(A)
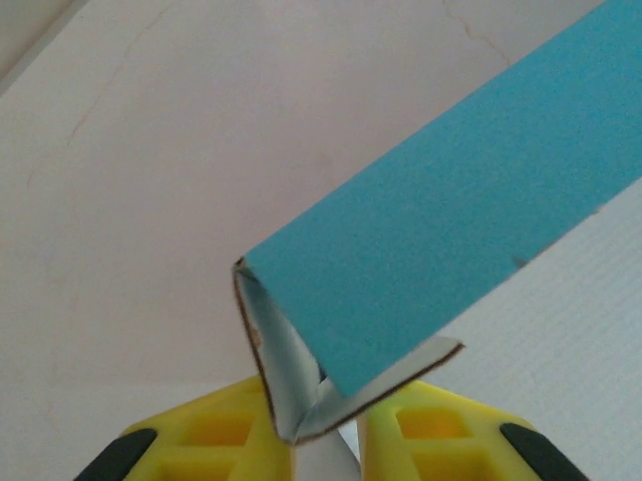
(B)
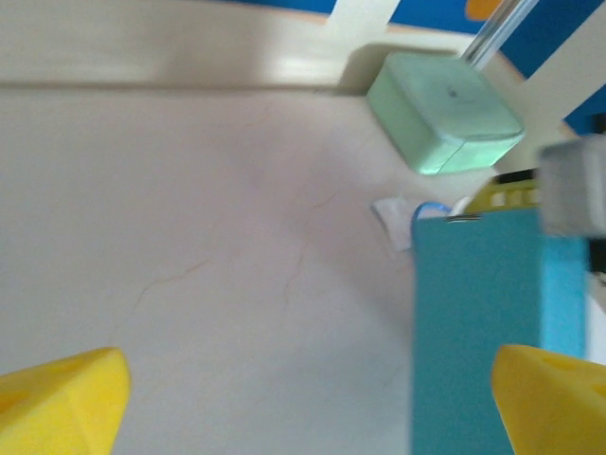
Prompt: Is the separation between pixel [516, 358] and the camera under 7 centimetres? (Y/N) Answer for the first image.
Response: N

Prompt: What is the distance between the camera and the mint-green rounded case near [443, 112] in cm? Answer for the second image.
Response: 64.2 centimetres

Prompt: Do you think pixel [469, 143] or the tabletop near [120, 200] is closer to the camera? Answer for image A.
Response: pixel [469, 143]

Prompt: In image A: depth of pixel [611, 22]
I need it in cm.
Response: 6.6 centimetres

